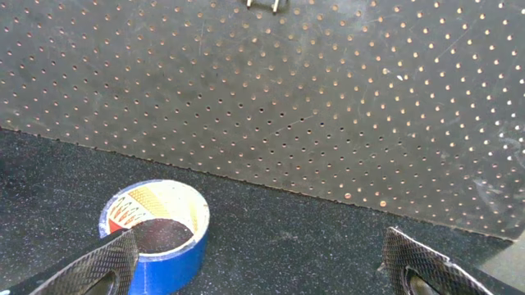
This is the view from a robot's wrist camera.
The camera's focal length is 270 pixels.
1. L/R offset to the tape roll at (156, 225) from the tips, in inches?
About 4.8 in to the left.
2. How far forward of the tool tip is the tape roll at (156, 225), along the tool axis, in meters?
Something like 0.118 m.
